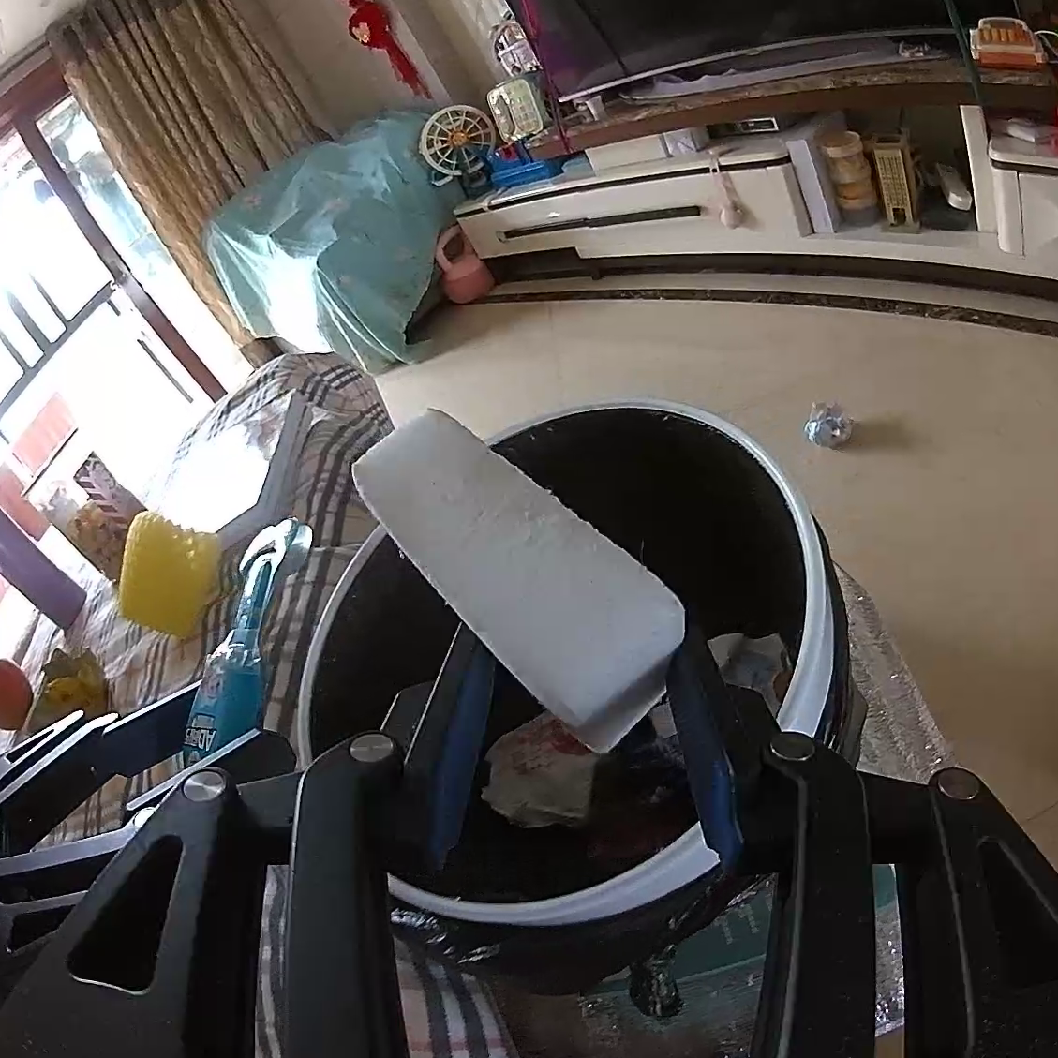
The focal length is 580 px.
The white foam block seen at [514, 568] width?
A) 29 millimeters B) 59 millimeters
A)
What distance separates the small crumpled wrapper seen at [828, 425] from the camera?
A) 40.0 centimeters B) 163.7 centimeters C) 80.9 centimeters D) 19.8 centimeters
C)
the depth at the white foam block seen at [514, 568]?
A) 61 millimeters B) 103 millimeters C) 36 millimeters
B)
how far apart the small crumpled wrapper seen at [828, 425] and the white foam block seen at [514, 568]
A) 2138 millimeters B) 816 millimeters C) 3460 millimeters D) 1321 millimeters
B)
